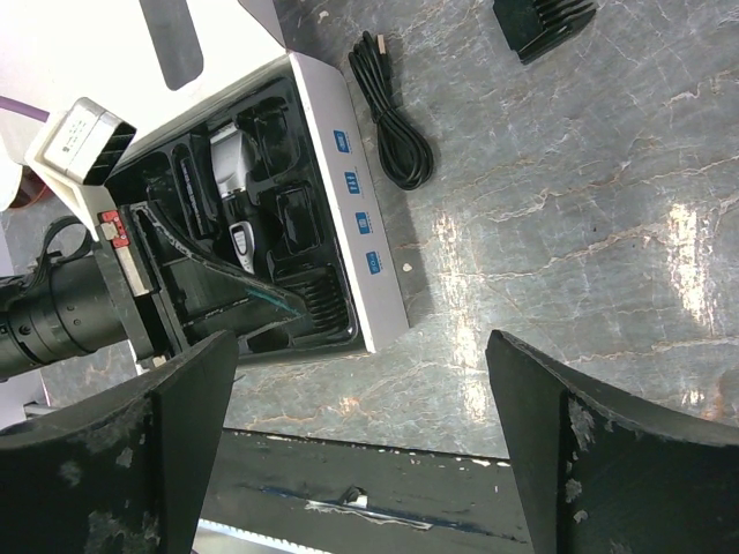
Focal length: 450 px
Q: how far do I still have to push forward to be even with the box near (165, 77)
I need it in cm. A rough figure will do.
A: 26 cm or so.
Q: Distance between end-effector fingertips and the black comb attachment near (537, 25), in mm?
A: 229 mm from the fingertips.
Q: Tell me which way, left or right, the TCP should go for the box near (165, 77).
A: Pretty sure it's left.
